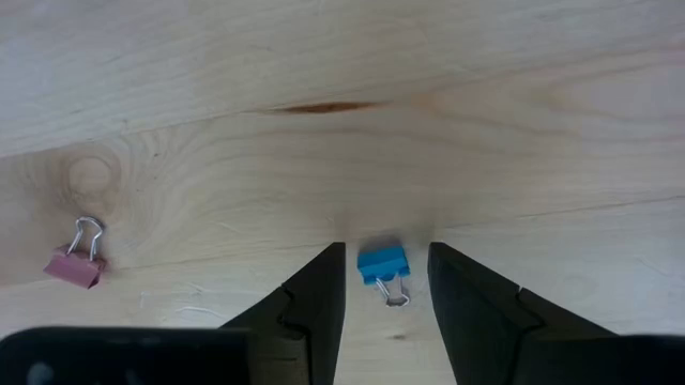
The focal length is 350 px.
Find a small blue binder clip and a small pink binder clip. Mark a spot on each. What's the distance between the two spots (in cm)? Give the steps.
Small blue binder clip: at (381, 263), depth: about 11.2 cm
Small pink binder clip: at (75, 266), depth: about 11.8 cm
Offset in the image plane: about 10.5 cm
Depth offset = 11.8 - 11.2 = 0.6 cm
Distance = sqrt(offset in the image plane^2 + depth offset^2) = sqrt(10.5^2 + 0.6^2) = 10.5 cm
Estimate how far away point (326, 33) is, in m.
0.090
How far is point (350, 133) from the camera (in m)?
0.101
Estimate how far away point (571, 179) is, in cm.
10.6
